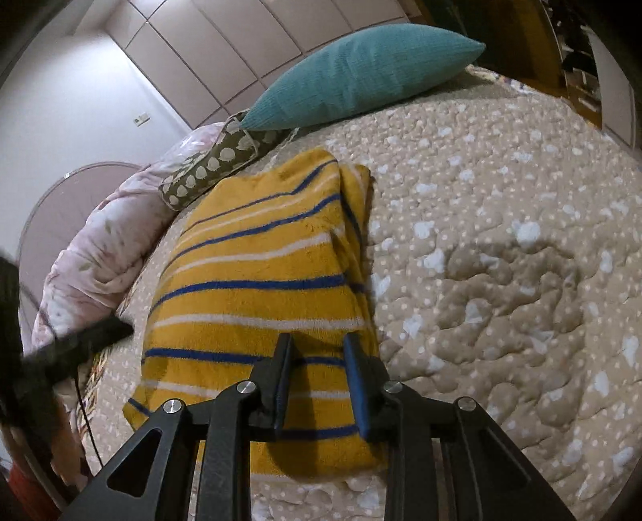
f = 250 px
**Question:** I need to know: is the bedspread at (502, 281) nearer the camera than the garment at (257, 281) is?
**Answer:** Yes.

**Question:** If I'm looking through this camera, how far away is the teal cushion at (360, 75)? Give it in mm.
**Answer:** Approximately 272 mm.

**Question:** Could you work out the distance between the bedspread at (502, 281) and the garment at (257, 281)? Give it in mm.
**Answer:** Approximately 133 mm.

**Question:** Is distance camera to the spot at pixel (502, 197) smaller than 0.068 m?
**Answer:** No.

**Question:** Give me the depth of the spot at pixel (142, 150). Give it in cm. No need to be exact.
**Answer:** Approximately 142 cm.

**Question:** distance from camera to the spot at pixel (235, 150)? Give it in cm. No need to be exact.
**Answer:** Approximately 44 cm.

